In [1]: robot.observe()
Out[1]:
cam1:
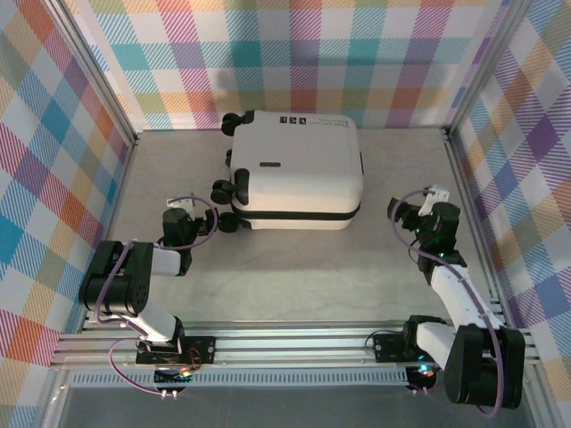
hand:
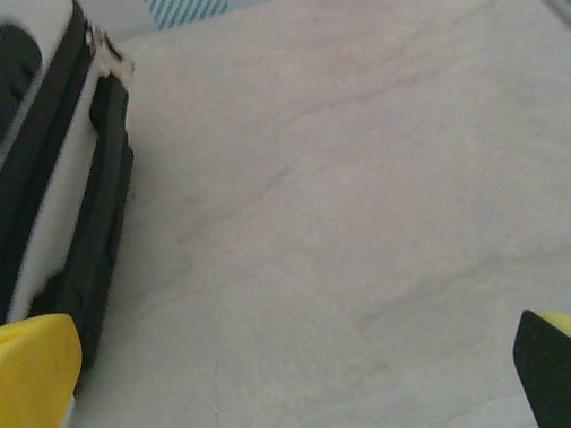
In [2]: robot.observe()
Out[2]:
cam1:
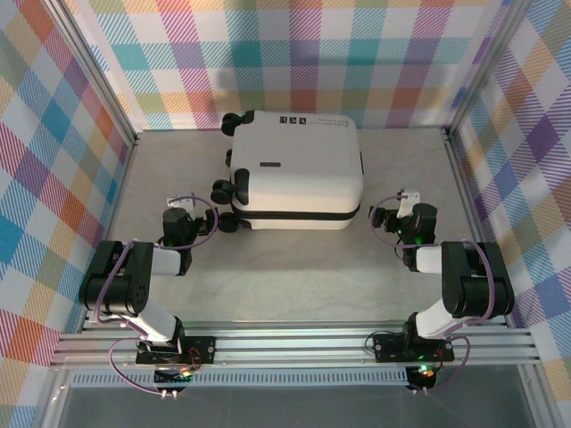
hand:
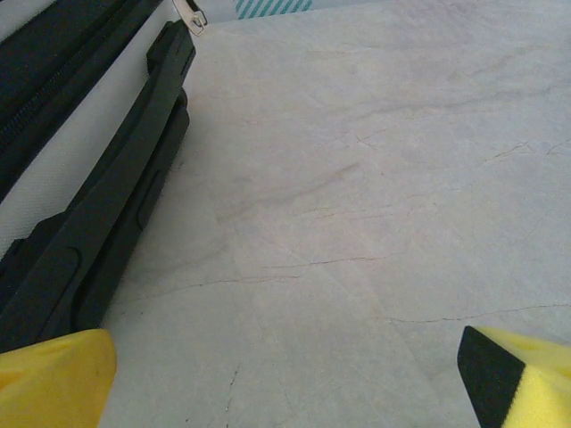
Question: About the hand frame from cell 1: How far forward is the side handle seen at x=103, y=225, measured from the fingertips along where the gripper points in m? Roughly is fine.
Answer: Projected onto the approach axis, the distance from the fingertips to the side handle seen at x=103, y=225 comes to 0.14 m.

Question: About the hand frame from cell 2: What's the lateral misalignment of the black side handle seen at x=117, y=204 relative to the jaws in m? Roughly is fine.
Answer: The lateral offset of the black side handle seen at x=117, y=204 from the gripper fingertips is 0.07 m to the left.

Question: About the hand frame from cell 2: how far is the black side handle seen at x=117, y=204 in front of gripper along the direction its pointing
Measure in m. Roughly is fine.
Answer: The approach-axis offset between the TCP and the black side handle seen at x=117, y=204 is 0.07 m.

